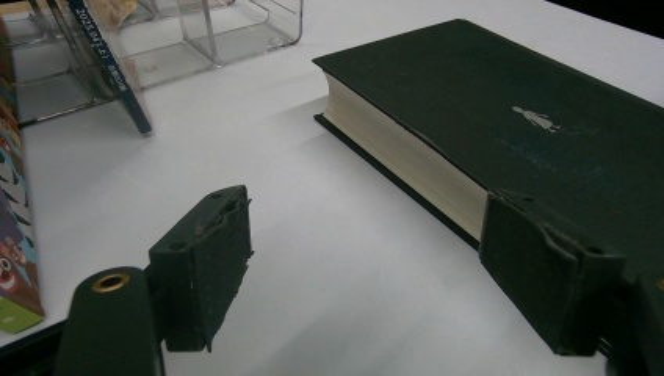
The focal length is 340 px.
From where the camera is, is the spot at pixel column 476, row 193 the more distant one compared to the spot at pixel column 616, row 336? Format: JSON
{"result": true}
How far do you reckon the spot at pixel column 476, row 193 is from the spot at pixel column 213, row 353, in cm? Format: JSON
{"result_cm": 14.6}
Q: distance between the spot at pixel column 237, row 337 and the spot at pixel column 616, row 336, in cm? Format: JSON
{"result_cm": 12.2}
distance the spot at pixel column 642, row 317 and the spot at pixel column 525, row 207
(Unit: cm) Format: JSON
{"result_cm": 3.1}
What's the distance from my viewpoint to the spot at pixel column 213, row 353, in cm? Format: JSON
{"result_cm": 13.0}
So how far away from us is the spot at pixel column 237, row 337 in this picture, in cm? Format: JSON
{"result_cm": 13.7}
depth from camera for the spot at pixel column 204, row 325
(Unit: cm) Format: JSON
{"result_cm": 7.0}
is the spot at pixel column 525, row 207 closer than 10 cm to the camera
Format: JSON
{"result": true}
